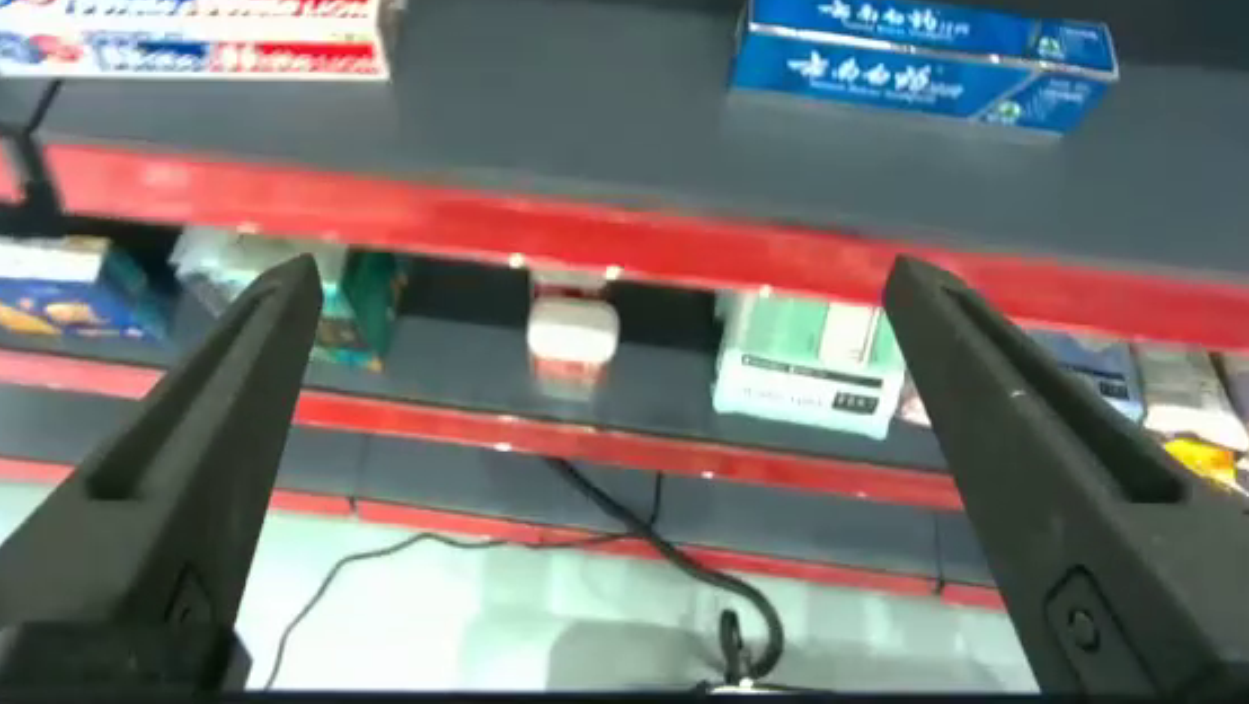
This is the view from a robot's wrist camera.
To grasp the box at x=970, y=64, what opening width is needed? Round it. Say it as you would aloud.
two inches

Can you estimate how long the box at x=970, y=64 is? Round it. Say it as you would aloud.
seven inches

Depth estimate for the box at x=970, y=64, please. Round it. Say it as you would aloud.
fourteen inches

